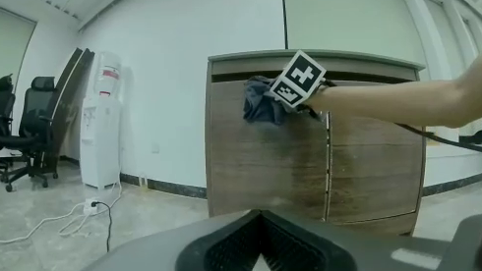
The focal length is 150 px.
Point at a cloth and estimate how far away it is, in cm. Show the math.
Position in the image: (260, 100)
Opposite edges: (265, 122), (268, 79)
Size in the image = √((268 - 265)² + (122 - 79)²) = 43 px
Real size ≈ 12.8 cm
Distance from the camera = focal length × real size / size in the image = 150 × 12.8 / 43 = 44.7 cm
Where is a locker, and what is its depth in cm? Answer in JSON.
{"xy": [265, 171], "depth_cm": 43.6}
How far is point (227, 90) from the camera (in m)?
0.454
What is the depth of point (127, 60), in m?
1.204
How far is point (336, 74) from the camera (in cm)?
40.4
